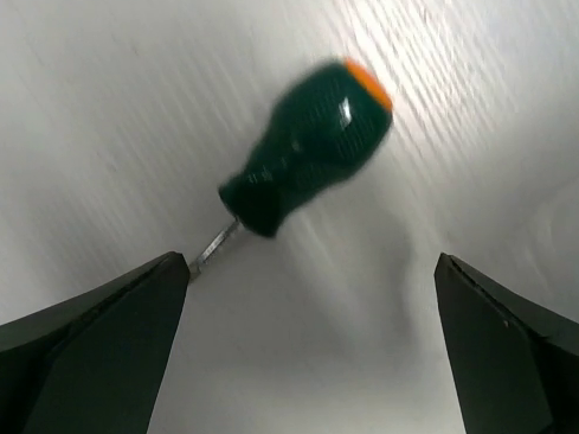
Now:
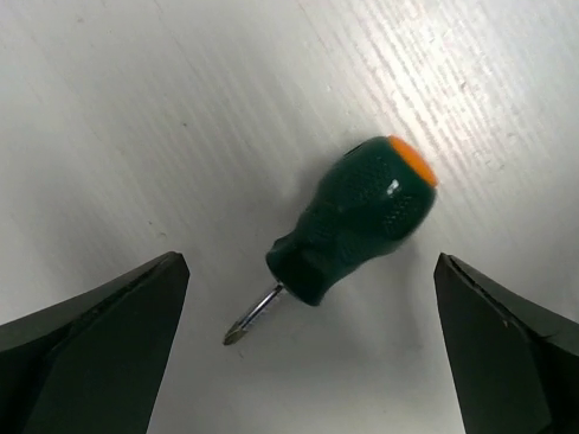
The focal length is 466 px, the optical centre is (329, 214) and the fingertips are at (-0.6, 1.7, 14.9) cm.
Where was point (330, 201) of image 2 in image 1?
[283, 129]
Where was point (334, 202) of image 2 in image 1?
[287, 129]
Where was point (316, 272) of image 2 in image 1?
[271, 203]
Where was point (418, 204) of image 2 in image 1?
[373, 127]
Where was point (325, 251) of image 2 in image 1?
[278, 181]
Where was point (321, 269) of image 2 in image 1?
[276, 200]
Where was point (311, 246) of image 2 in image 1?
[265, 176]
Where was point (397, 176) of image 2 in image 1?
[352, 98]
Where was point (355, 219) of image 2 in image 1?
[309, 146]
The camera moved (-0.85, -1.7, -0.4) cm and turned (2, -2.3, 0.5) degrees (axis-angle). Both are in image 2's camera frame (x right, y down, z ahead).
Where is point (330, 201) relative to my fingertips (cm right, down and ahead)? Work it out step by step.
Same point in image 1: (283, 129)
Lens distortion: small
Without the rotation = (283, 129) rotated by (-2, 2.3, -0.5) degrees = (301, 146)
Disparity in y = 146 - 201 = -55 px
Pixels from centre = 146 - 214 = -68 px
Depth = (focal length · move down - pixels from centre · move ahead) / disparity = (466 · (-1.7) - (-68) · (-0.4)) / (-55) = (-792.2 - 27.2) / (-55) = -819.4 / (-55) = 14.9 cm
Right of the camera = (x - centre x) · depth / focal length = (330 - 329) · 14.9 / 466 = 0.0 cm
Down from the camera = (y - centre y) · depth / focal length = (201 - 214) · 14.9 / 466 = -0.4 cm
From the fingertips = (right, down, depth) - fingertips = (0.0, -0.4, 14.9) - (-0.6, 1.7, 14.9) = (0.6, -2.1, 0.0) cm
If I closed now, would that point be between the fingertips? no
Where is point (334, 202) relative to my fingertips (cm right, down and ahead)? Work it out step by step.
Same point in image 1: (287, 129)
Lens distortion: small
Without the rotation = (287, 129) rotated by (-2, 2.3, -0.5) degrees = (305, 146)
Disparity in y = 146 - 202 = -56 px
Pixels from centre = 146 - 214 = -68 px
Depth = (focal length · move down - pixels from centre · move ahead) / disparity = (466 · (-1.7) - (-68) · (-0.4)) / (-56) = (-792.2 - 27.2) / (-56) = -819.4 / (-56) = 14.6 cm
Right of the camera = (x - centre x) · depth / focal length = (334 - 329) · 14.6 / 466 = 0.2 cm
Down from the camera = (y - centre y) · depth / focal length = (202 - 214) · 14.6 / 466 = -0.4 cm
From the fingertips = (right, down, depth) - fingertips = (0.2, -0.4, 14.6) - (-0.6, 1.7, 14.9) = (0.8, -2.1, -0.3) cm
If I closed now, would that point be between the fingertips? maybe
